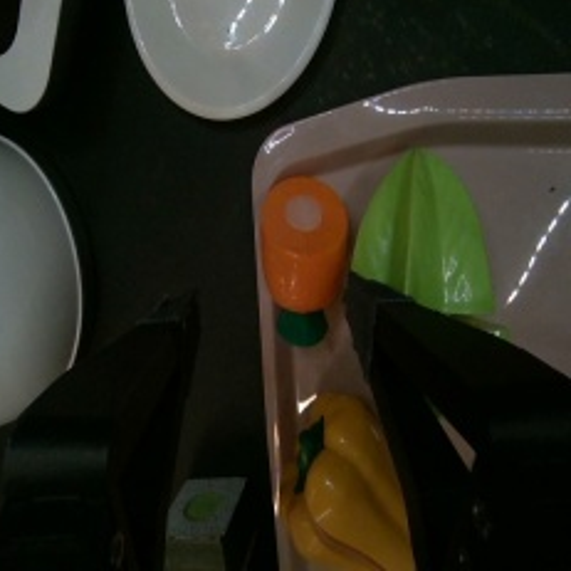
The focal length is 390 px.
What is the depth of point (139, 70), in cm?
19.2
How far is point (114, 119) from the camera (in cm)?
19.8
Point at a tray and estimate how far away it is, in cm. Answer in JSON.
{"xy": [505, 127], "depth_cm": 14.4}
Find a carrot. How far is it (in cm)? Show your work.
Pixel: (307, 245)
Edges: (263, 244), (347, 244)
Size in pixels = 347 - 263 = 84 px
Physical size ≈ 3.3 cm
Distance from the camera = focal length · physical size / size in pixels = 390 · 3.3 / 84 = 15.3 cm
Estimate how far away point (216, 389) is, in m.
0.197
